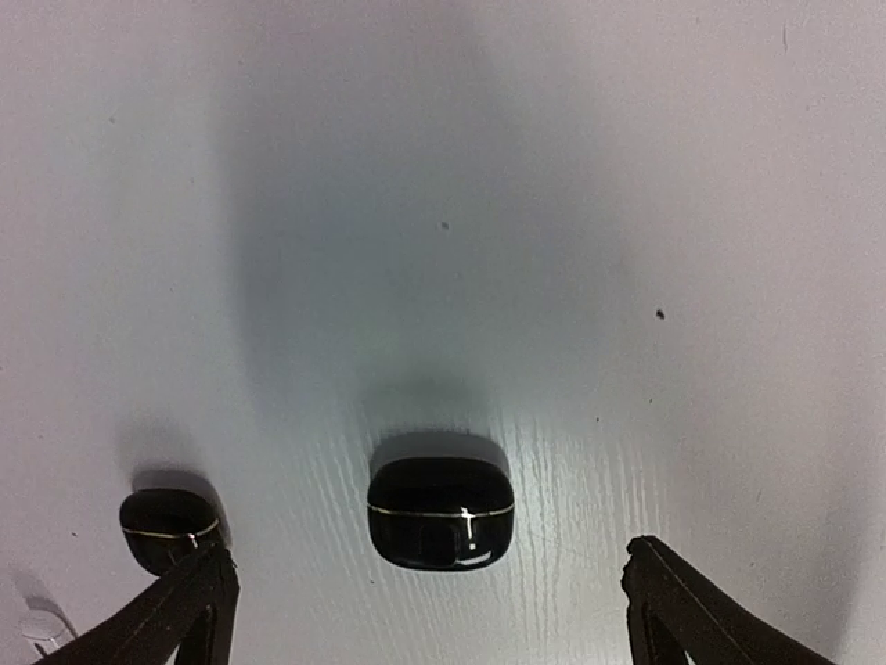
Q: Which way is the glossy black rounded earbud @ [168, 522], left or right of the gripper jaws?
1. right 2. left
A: 2
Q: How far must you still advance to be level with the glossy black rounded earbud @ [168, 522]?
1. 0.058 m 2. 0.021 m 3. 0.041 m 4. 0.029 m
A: 1
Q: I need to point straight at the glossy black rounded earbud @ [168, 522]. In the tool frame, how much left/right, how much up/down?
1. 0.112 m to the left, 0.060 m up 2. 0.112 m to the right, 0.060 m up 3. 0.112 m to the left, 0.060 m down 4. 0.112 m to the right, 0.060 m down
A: 3
